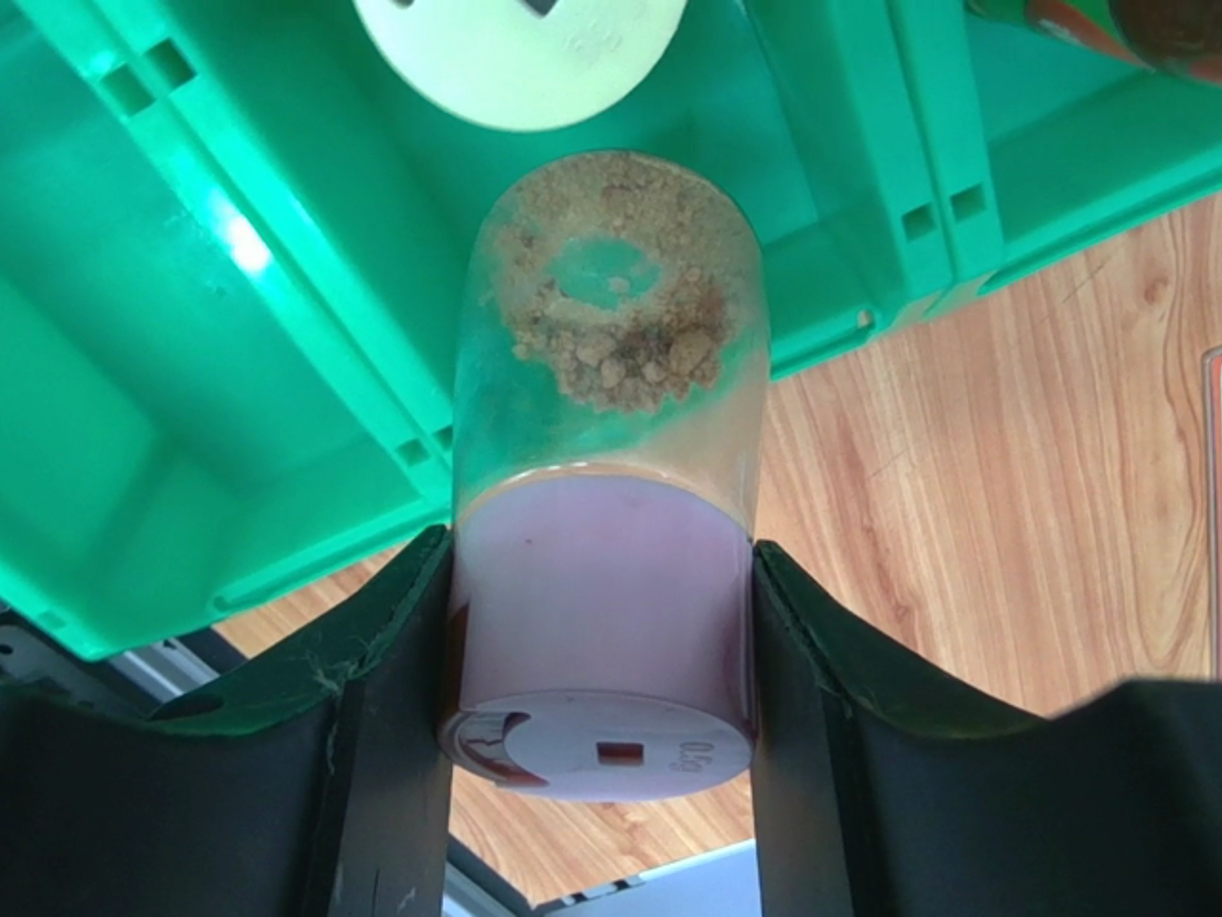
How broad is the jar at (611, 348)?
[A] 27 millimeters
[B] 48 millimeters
[B] 48 millimeters
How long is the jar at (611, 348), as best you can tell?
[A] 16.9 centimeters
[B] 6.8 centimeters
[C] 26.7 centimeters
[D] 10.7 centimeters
[D] 10.7 centimeters
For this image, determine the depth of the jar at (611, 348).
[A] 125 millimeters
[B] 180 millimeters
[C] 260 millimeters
[A] 125 millimeters
